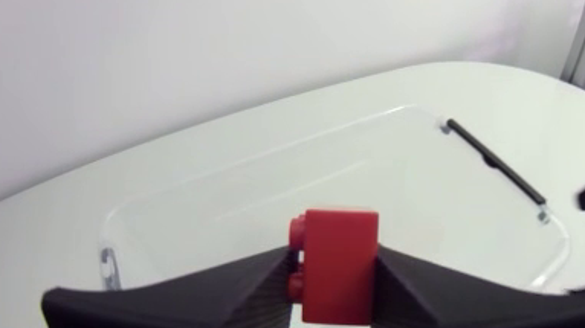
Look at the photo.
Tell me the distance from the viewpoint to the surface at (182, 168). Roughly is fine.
about 501 millimetres
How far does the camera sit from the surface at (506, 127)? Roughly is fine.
about 534 millimetres
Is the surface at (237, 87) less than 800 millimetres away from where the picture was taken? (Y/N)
Y
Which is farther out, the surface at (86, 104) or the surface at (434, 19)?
the surface at (434, 19)
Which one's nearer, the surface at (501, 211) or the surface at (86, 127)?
the surface at (501, 211)
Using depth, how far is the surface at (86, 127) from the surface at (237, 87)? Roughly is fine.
about 271 millimetres
